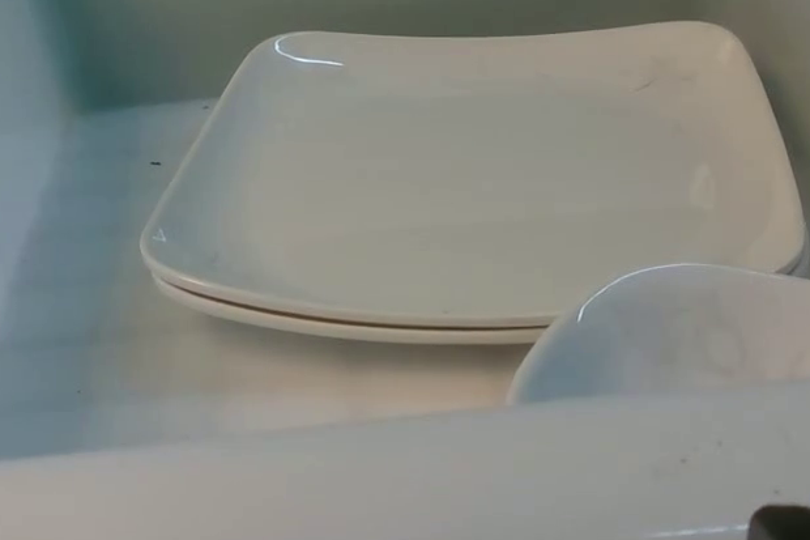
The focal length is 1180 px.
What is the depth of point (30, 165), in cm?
52.5
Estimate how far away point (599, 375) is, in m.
0.335
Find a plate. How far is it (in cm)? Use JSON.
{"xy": [431, 181], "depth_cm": 48.5}
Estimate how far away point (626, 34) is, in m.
0.563
